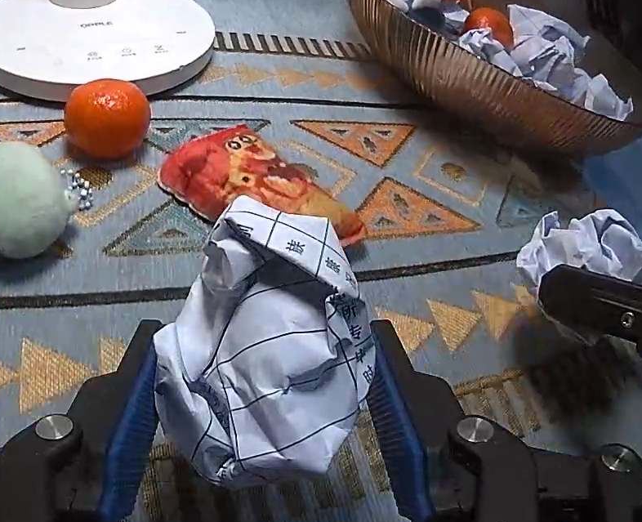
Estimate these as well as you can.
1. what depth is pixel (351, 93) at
31.5 centimetres from the camera.
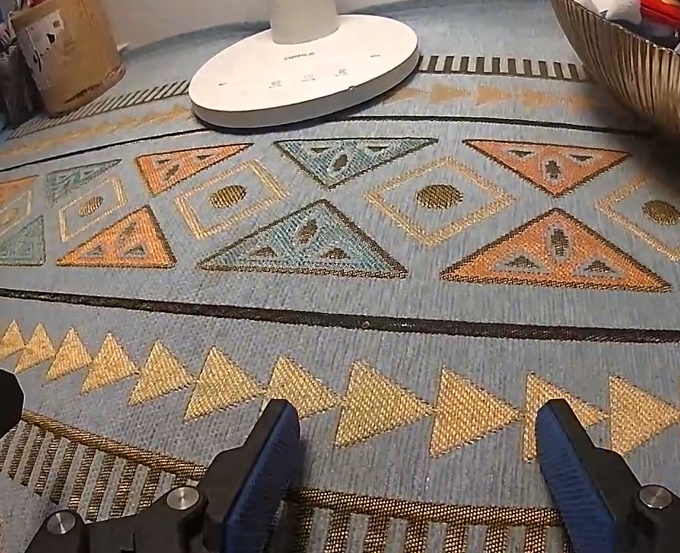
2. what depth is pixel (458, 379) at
13.0 centimetres from the camera.
